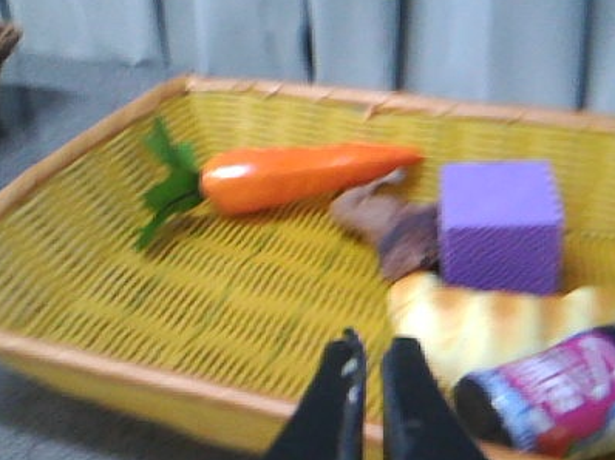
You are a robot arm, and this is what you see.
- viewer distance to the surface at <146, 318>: 41.7cm
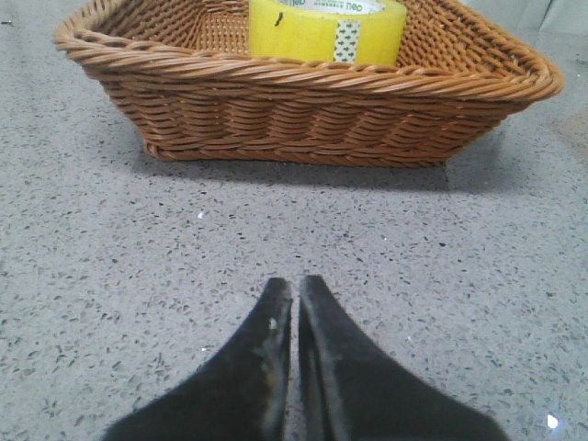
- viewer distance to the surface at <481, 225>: 22.6cm
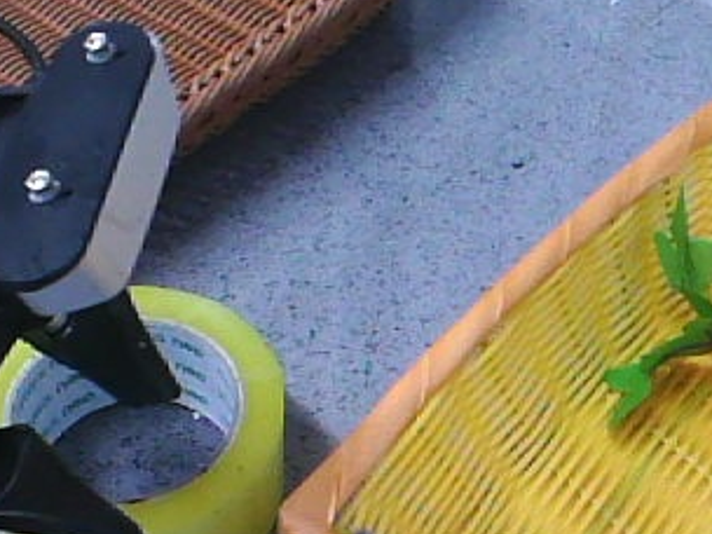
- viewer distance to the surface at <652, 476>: 42.8cm
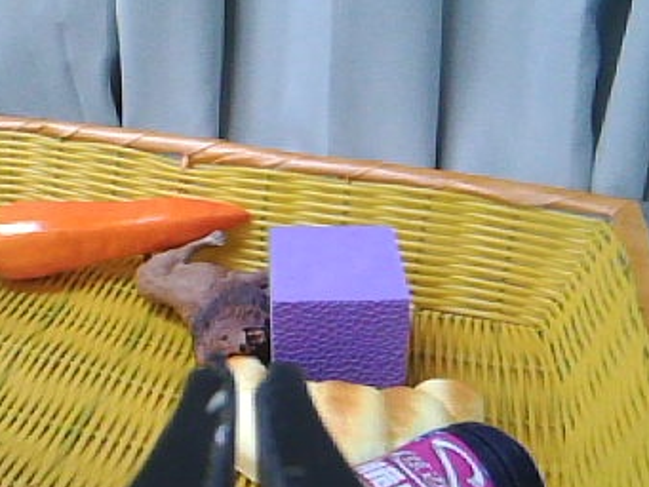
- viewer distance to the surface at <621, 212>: 46.2cm
